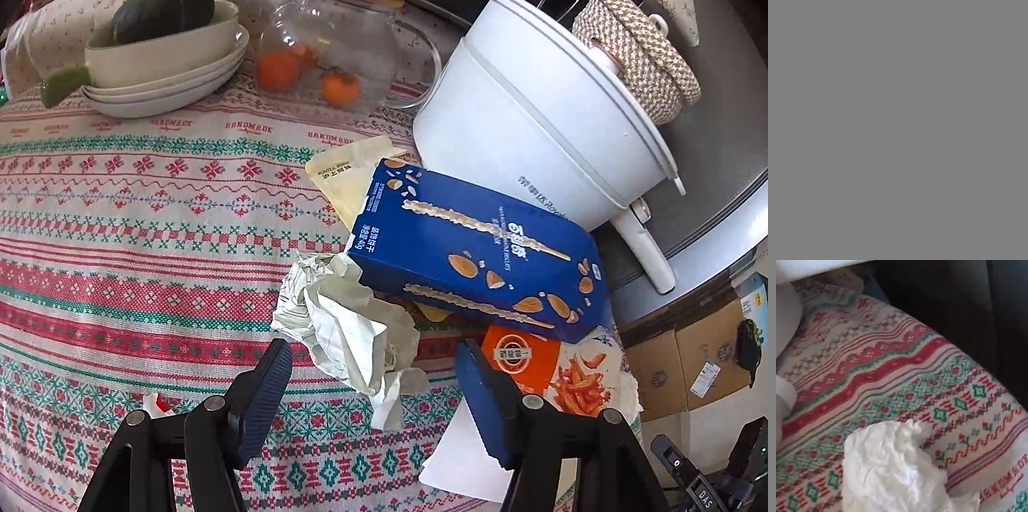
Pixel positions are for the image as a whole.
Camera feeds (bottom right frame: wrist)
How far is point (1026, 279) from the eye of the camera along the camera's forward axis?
0.271m

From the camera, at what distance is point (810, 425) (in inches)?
10.07

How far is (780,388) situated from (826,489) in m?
0.091

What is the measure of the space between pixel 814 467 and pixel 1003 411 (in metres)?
0.139

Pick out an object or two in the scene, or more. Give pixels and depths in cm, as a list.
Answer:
- crumpled white tissue (898, 481): 16.2 cm

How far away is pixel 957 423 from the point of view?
0.220 meters

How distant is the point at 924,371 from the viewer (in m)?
0.273

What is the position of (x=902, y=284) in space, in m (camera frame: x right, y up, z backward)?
(0.003, 0.179, -0.557)

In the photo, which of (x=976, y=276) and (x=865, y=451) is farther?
(x=976, y=276)

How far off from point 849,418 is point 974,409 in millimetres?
95

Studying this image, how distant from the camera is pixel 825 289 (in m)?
0.422

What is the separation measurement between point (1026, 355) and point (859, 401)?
18.8 centimetres

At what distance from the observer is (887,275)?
0.586m

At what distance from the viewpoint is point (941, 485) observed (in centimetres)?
16.3

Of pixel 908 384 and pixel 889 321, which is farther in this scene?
pixel 889 321

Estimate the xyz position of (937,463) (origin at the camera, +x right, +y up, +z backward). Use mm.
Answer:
(23, -49, -204)

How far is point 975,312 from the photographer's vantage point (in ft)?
1.290

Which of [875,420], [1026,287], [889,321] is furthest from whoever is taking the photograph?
[889,321]
